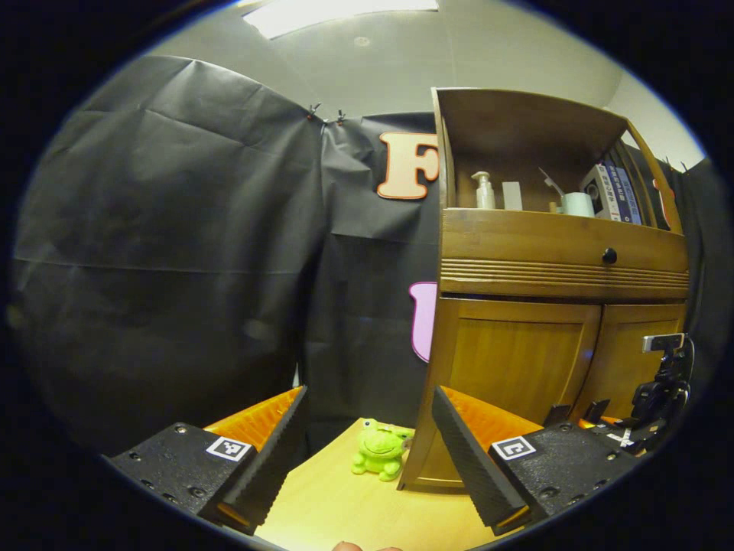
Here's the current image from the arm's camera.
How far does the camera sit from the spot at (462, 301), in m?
I'd estimate 0.343m.

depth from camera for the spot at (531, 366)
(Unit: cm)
It's about 29.5cm away.

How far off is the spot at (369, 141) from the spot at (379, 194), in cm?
Roughly 29.1cm.

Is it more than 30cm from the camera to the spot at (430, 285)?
Yes

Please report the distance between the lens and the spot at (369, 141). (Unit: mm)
841mm, roughly.

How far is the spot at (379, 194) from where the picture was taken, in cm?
Maybe 80.0cm.

